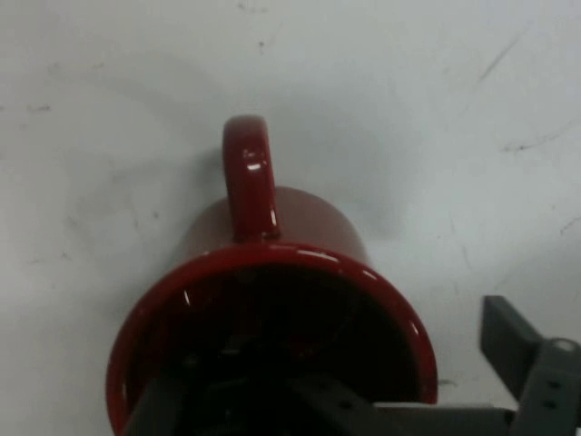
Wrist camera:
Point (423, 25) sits 215 millimeters from the camera.
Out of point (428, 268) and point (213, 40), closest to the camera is point (213, 40).
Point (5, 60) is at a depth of 212 millimeters.
